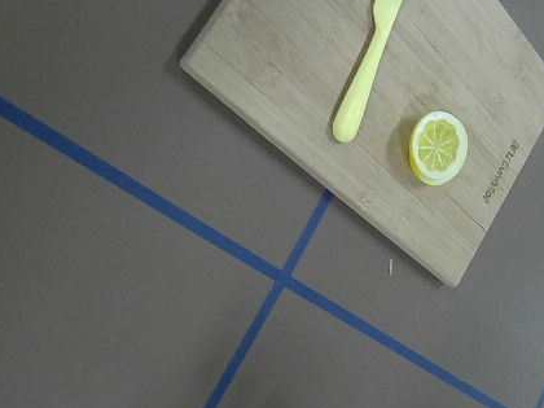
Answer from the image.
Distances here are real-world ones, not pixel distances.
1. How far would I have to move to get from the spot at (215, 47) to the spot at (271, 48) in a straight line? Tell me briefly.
Looks like 4.4 cm.
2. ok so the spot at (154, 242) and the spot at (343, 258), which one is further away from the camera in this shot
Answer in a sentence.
The spot at (343, 258) is farther.
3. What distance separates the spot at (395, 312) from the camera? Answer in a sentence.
I'd say 55.7 cm.
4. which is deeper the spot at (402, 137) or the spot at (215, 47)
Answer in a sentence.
The spot at (402, 137) is the more distant one.
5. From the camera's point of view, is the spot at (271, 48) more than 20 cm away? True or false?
True.
